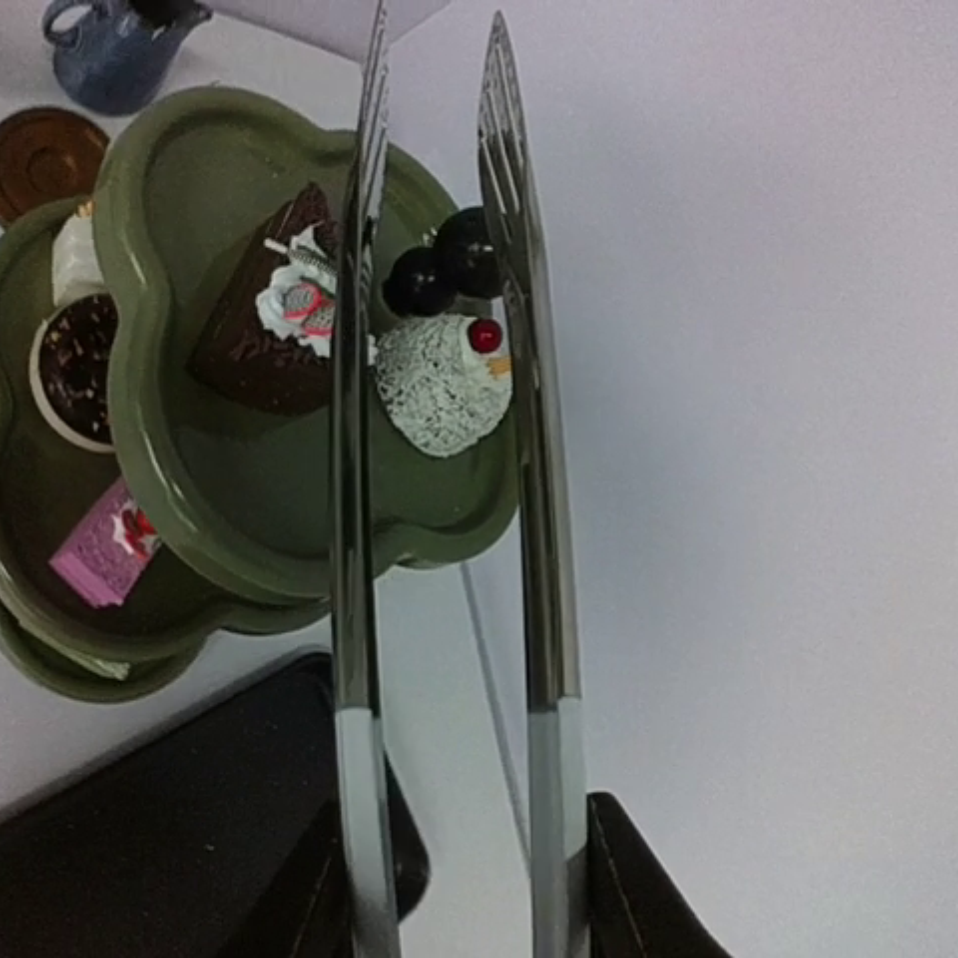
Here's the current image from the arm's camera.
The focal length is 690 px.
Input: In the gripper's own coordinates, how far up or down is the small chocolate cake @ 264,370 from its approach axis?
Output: Up by 30 mm.
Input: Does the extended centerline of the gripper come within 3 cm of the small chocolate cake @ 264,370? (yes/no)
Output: No.
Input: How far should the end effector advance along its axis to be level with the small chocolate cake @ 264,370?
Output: 133 mm.
